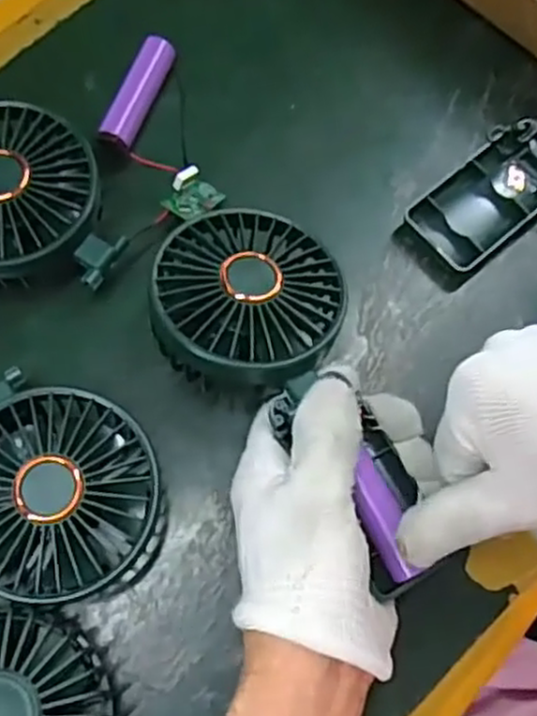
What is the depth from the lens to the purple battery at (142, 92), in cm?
40.4
